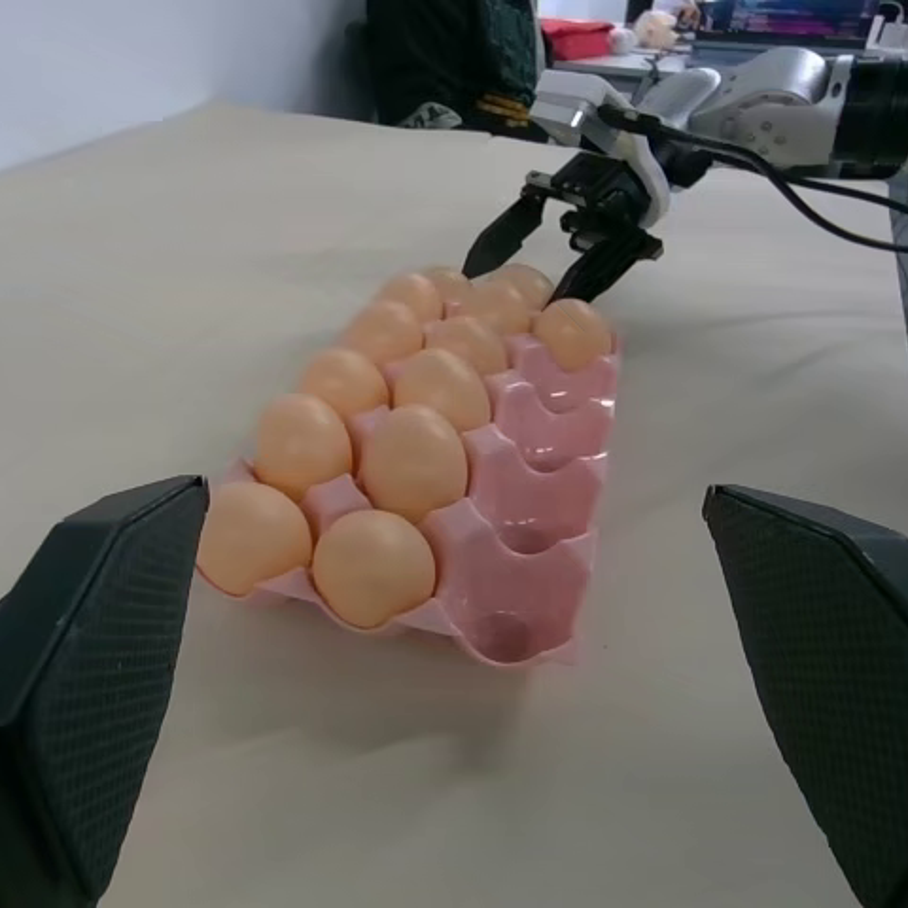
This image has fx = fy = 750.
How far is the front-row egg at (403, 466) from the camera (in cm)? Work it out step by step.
True size ≈ 3.8 cm
Edges: (363, 488), (458, 437)
Apparent size = sqrt((458 - 363)^2 + (488 - 437)^2) = 108 px
Distance from the camera = focal length * true size / apparent size = 750 * 3.8 / 108 = 26.4 cm
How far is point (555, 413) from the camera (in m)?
0.310
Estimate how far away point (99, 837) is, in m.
0.069
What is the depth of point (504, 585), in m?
0.240
